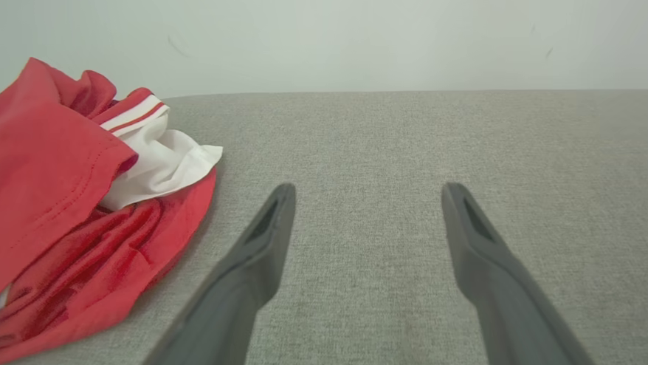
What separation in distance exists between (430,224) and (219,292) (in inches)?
6.77

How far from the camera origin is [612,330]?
156mm

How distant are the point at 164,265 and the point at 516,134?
28.6cm

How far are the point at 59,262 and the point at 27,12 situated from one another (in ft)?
1.95

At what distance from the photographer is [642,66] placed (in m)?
0.50

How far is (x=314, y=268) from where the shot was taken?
20.8 cm

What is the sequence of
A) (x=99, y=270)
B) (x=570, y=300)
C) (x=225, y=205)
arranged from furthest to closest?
(x=225, y=205) → (x=99, y=270) → (x=570, y=300)

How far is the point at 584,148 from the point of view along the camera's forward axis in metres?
0.27

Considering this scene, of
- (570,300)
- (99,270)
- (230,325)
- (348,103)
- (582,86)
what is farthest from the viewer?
(582,86)

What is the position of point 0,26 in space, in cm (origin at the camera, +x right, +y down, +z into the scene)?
(-52.3, -25.2, 60.7)

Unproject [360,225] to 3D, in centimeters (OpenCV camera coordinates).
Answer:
(2.4, 2.8, 22.7)

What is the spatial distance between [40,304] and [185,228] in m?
0.08

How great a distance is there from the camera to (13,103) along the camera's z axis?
254 millimetres

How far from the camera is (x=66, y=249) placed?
0.665 feet

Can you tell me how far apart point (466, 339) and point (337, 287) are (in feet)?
0.23

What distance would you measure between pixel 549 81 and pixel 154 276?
604 millimetres

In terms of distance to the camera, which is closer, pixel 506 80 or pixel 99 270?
pixel 99 270

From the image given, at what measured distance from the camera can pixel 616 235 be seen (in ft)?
0.64

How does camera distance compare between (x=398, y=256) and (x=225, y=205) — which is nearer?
(x=398, y=256)

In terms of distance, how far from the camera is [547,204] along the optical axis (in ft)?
0.72

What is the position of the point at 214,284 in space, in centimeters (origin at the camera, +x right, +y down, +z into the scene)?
(-2.2, 2.1, 7.5)

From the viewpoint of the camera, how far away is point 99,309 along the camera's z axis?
7.42 inches
